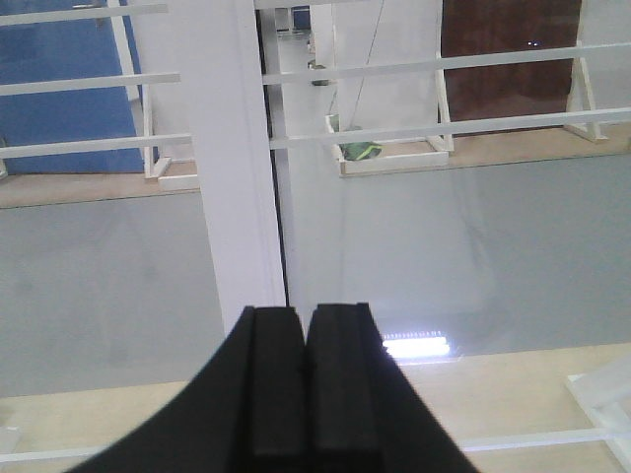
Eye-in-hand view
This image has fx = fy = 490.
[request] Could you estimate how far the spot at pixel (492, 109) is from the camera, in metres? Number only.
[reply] 0.504
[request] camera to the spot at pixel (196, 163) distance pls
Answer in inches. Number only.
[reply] 20.1
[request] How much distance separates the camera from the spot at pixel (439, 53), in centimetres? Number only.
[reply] 48.8
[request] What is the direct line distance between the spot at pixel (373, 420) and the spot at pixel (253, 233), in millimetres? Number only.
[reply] 473
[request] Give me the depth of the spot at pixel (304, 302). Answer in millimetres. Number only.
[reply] 611
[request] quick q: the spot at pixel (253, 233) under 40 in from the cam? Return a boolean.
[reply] True
